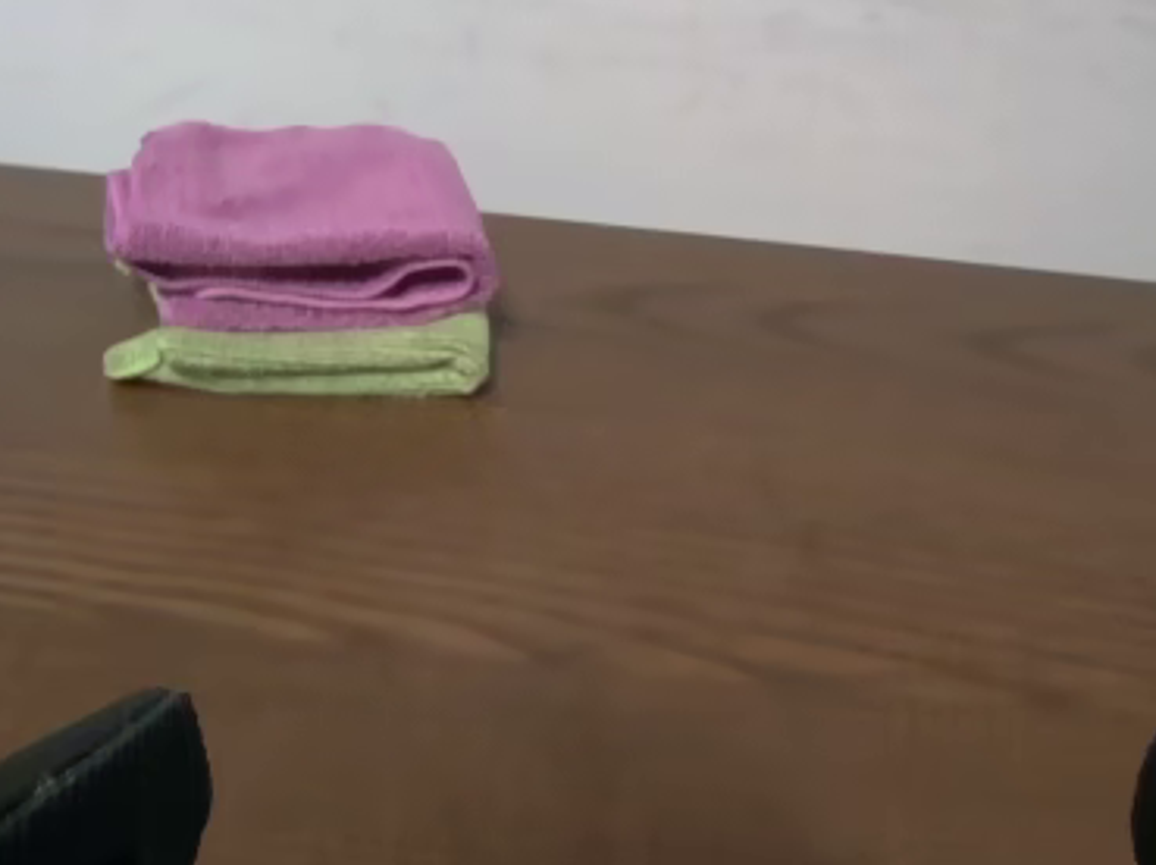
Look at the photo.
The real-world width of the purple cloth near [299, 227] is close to 152 millimeters.
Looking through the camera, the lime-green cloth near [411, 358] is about 439 millimeters away.
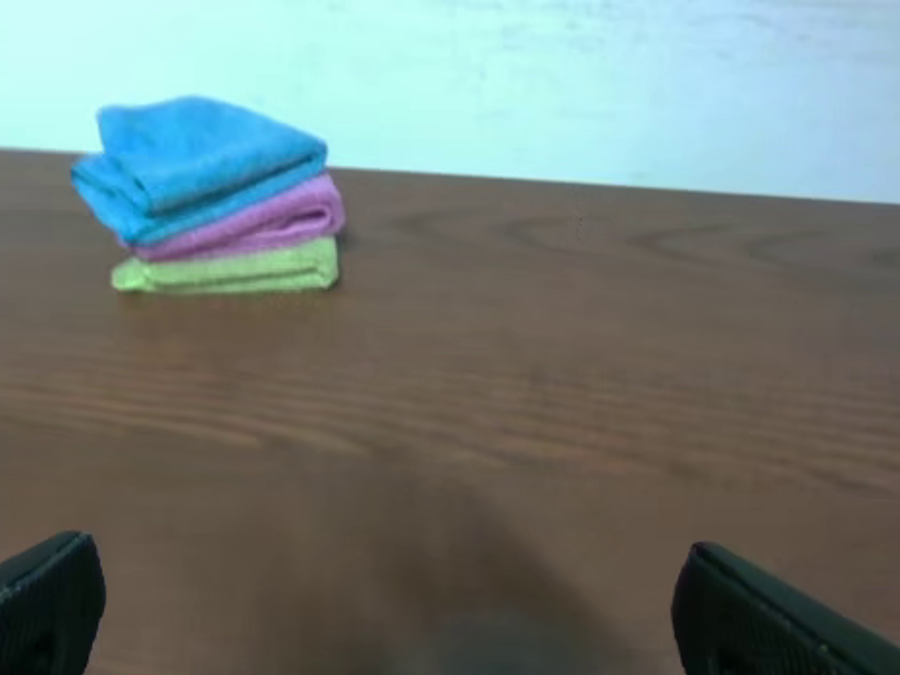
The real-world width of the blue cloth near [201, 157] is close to 148 millimeters.
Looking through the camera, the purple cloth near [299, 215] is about 456 millimeters away.
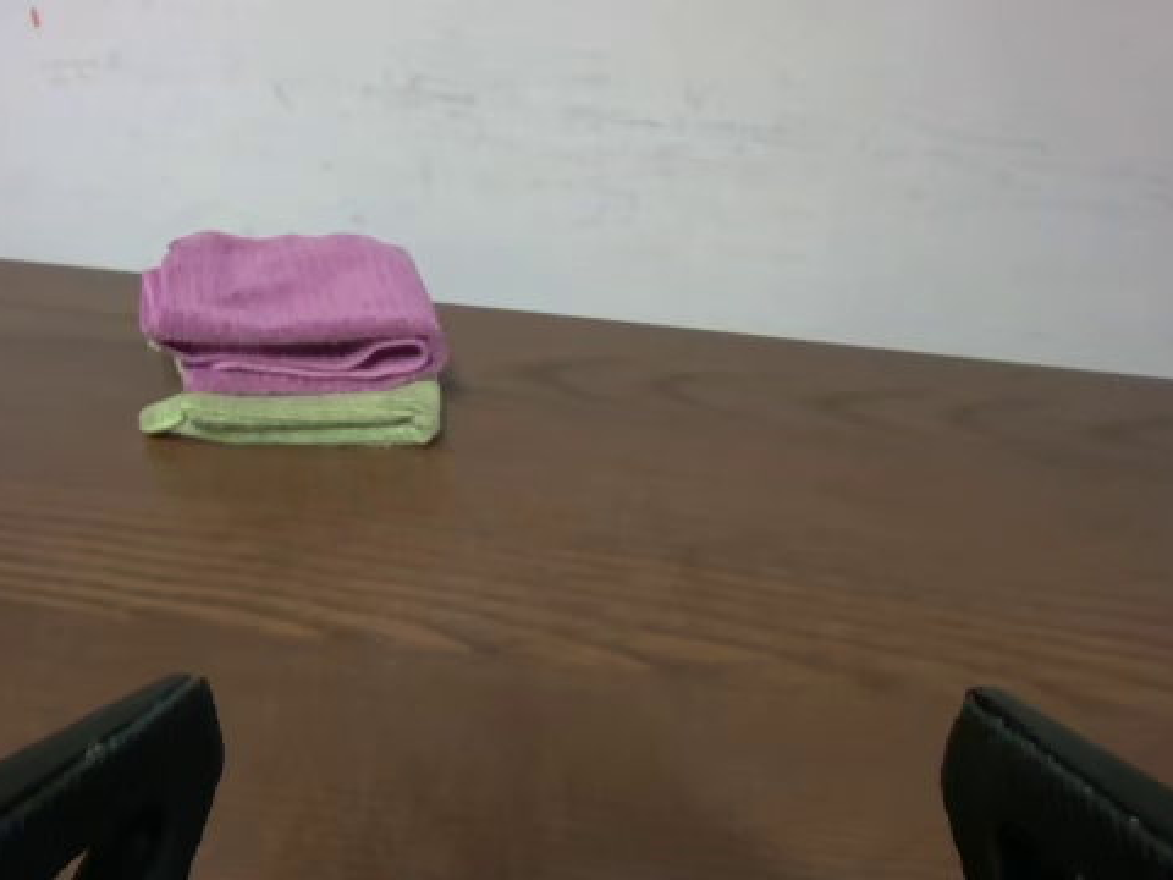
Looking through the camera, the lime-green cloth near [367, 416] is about 437 millimeters away.
